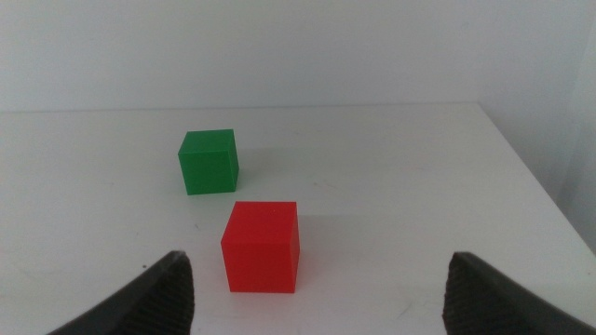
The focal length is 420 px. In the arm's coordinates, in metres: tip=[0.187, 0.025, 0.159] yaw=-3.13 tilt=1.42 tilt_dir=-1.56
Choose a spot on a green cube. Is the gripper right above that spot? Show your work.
Green cube: at (209, 160)
Going straight down, the gripper lands: below the picture
Gap right in the picture ~ -0.100 m
Gap up in the picture ~ 0.282 m
Picture right, in the arm's axes = (cos(yaw), sin(yaw)) = (cos(-3.13), sin(-3.13)) = (-1.000, -0.012)
Picture up, in the arm's axes = (-sin(yaw), cos(yaw)) = (0.012, -1.000)
Move = gap right * picture right + gap up * picture up = -0.100 * (-1.000, -0.012) + 0.282 * (0.012, -1.000) = (0.103, -0.281) m
Target = tip + move = (0.187, 0.025) + (0.103, -0.281) = (0.290, -0.256) m
Distance to move = sqrt(0.103**2 + (-0.281)**2) = 0.299 m
Lined up (within 0.02 m)? 0.299 >= 0.02, so no
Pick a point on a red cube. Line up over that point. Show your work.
Red cube: at (263, 247)
Going straight down, the gripper lands: below the picture
Gap right in the picture ~ -0.034 m
Gap up in the picture ~ 0.141 m
Picture right, in the arm's axes = (cos(yaw), sin(yaw)) = (cos(-3.13), sin(-3.13)) = (-1.000, -0.012)
Picture up, in the arm's axes = (-sin(yaw), cos(yaw)) = (0.012, -1.000)
Move = gap right * picture right + gap up * picture up = -0.034 * (-1.000, -0.012) + 0.141 * (0.012, -1.000) = (0.036, -0.141) m
Target = tip + move = (0.187, 0.025) + (0.036, -0.141) = (0.223, -0.116) m
Distance to move = sqrt(0.036**2 + (-0.141)**2) = 0.146 m
Lined up before moving (within 0.02 m)? 0.146 >= 0.02, so no
